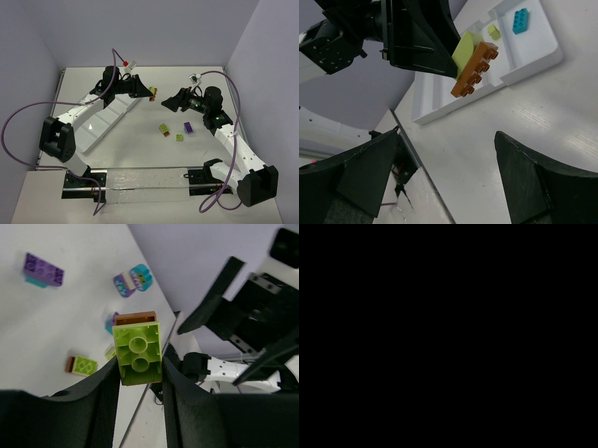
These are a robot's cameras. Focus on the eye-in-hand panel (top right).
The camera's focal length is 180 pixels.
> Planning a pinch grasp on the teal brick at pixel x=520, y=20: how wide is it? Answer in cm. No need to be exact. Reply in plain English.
The teal brick at pixel x=520, y=20 has a width of 4 cm.
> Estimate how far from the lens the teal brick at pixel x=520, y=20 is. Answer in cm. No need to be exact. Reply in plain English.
The distance between the lens and the teal brick at pixel x=520, y=20 is 48 cm.
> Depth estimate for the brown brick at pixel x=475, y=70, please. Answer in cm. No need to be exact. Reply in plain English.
Along the camera's viewing axis, the brown brick at pixel x=475, y=70 is 18 cm out.
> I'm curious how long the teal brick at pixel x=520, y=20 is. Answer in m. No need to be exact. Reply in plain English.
End to end, the teal brick at pixel x=520, y=20 spans about 0.07 m.
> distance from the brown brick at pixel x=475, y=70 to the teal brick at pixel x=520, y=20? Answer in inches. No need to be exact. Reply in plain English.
Between the brown brick at pixel x=475, y=70 and the teal brick at pixel x=520, y=20, the distance is 15 in.
